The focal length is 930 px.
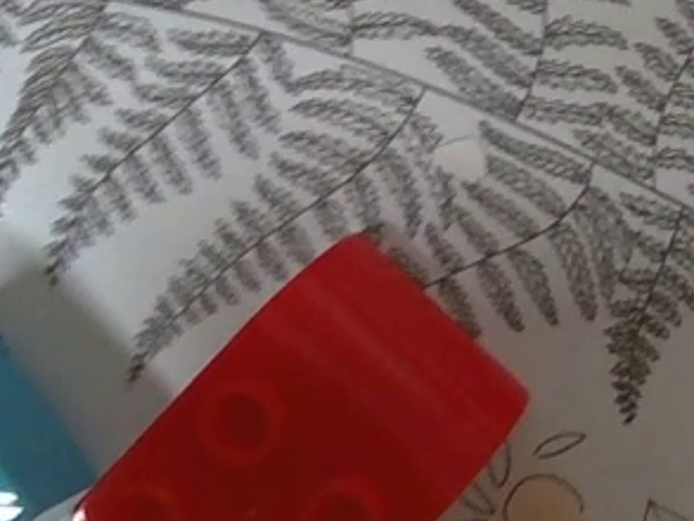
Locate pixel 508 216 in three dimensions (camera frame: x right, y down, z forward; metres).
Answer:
(0.022, -0.006, 0.124)

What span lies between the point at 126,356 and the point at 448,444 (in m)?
0.049

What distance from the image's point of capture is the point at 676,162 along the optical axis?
12.1cm

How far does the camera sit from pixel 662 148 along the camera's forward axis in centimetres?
12.1

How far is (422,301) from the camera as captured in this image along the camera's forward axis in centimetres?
12.1

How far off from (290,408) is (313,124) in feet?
0.137

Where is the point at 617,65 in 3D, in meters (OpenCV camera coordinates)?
(0.037, -0.026, 0.122)

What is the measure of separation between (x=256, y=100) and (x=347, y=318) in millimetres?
37

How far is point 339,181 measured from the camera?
0.127m

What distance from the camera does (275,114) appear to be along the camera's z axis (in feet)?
0.423

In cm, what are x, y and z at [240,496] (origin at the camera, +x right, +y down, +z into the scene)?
(-1.2, 2.6, 10.6)

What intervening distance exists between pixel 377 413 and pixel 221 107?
50 mm

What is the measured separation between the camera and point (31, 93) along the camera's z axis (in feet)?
0.441

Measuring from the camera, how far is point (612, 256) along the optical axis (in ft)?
0.399

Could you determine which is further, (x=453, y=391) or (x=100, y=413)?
(x=100, y=413)

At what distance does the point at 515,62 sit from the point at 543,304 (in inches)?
1.30

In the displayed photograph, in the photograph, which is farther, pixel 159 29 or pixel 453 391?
pixel 159 29

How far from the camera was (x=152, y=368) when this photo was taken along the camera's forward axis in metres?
0.131

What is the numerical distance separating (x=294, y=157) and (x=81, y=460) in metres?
0.051

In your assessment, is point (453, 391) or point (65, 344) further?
point (65, 344)

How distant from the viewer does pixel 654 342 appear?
0.396 ft
